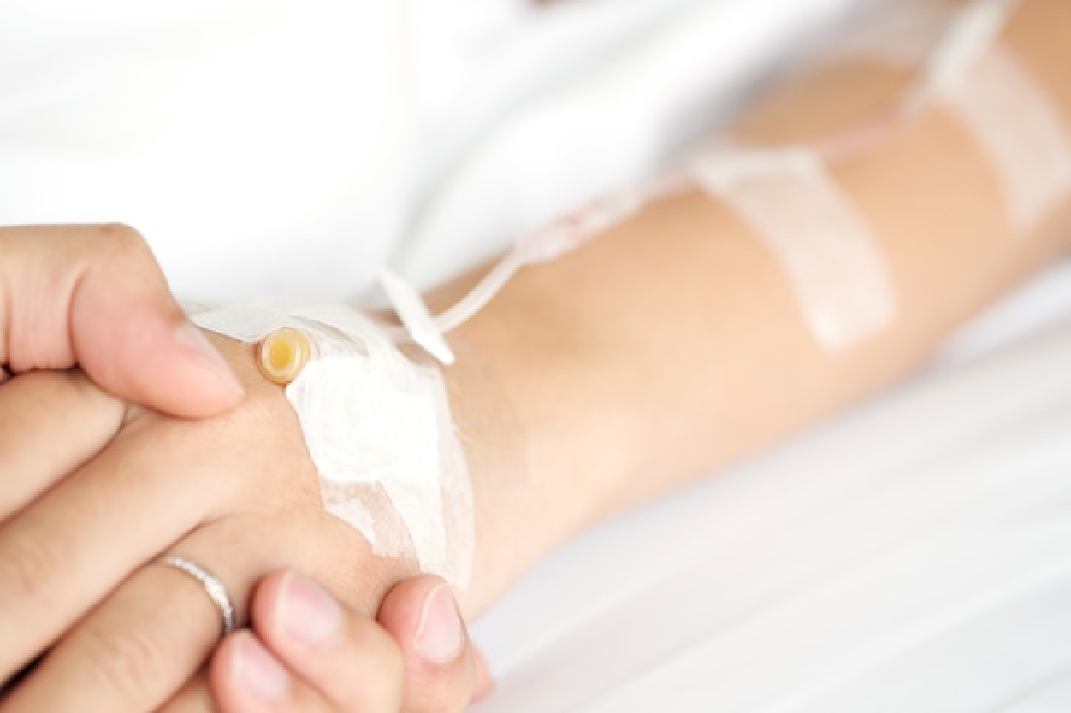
Query: Which is the far one, the point at (589,467) or the adhesive tape on arm seen at (373,430)? Return JSON.
Result: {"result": "point at (589,467)"}
Query: Please report the distance between the lens and the point at (59,561). Report lengths in cm. Return JSON.
Result: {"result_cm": 38.3}
Query: From where the camera stands, is the ring on finger seen at (207,585) or the point at (669,421) closer? Return JSON.
Result: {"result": "ring on finger seen at (207,585)"}
Query: What's the z-distance of the point at (211,2) from the camera? Report lengths in cm. Return JSON.
Result: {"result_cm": 53.1}
